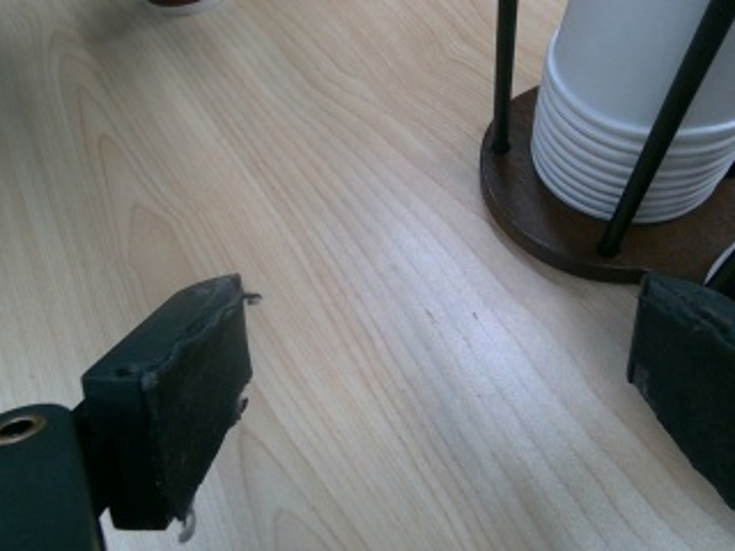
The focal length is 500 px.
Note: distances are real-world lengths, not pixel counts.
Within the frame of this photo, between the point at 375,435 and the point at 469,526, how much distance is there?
4.2cm

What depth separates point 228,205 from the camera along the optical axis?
236 millimetres

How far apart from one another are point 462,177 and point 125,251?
156 millimetres

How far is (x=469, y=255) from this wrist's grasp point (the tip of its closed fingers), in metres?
0.10

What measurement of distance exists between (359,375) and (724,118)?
145 mm

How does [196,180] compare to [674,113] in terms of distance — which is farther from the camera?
[196,180]

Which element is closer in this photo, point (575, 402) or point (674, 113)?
point (674, 113)

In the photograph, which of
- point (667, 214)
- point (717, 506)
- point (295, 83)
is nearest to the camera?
point (717, 506)

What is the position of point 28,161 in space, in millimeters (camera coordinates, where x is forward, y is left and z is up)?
(273, 178, 60)

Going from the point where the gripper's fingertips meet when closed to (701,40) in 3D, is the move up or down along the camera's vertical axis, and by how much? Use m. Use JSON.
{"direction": "up", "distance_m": 0.061}

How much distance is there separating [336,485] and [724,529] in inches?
4.73

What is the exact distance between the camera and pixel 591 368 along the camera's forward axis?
0.17m

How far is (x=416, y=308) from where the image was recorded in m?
0.20

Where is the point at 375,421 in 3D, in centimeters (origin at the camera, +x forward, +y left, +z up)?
(17.6, -0.3, -5.1)

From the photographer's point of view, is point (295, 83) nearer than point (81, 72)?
Yes

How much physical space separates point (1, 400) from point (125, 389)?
0.597 ft

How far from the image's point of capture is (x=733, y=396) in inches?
2.56

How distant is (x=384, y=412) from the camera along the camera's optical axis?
0.18 meters

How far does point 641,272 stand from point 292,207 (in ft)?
0.48

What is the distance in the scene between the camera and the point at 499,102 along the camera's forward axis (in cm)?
19.1

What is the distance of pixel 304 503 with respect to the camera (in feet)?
0.54

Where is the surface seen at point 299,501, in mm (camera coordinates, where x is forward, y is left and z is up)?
(166, 22, -75)

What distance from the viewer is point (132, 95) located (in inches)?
11.37

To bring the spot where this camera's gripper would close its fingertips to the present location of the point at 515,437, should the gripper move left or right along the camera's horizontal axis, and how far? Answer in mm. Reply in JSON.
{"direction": "right", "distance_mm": 34}

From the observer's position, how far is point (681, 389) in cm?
7.7

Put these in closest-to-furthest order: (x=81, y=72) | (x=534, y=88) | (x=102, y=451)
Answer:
(x=102, y=451), (x=534, y=88), (x=81, y=72)

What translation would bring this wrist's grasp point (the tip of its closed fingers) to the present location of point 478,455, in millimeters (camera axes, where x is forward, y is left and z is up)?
(53, -21, -54)
